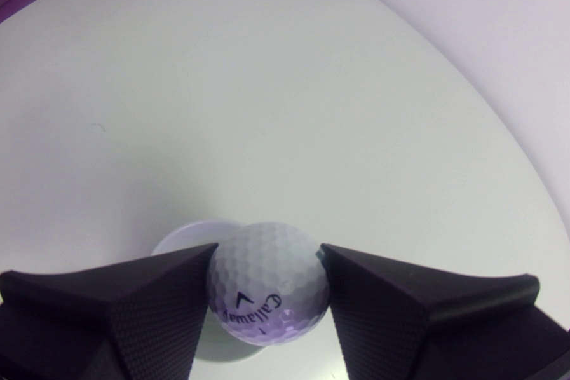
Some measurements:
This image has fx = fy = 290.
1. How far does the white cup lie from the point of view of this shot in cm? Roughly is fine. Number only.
13
